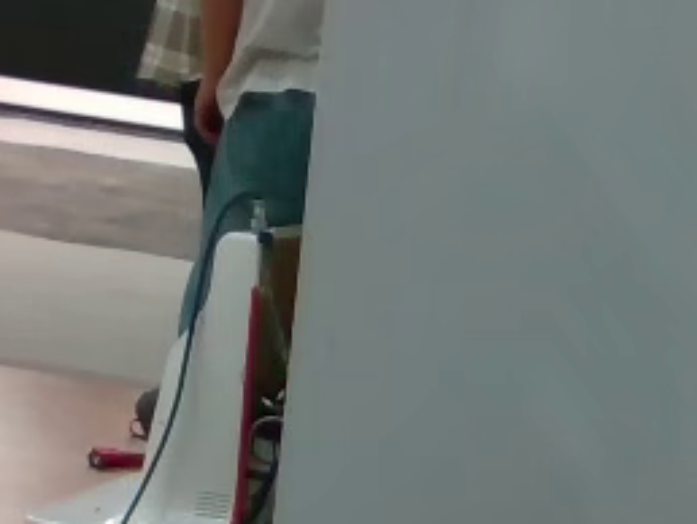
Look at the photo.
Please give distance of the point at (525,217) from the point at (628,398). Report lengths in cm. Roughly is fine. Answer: 10 centimetres
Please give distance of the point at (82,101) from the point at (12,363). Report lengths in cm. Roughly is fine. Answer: 127 centimetres
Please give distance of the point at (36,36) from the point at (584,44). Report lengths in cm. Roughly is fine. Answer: 415 centimetres
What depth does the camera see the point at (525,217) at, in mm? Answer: 756 millimetres
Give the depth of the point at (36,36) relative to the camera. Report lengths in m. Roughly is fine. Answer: 4.75 metres
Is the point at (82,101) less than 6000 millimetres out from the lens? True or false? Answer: true
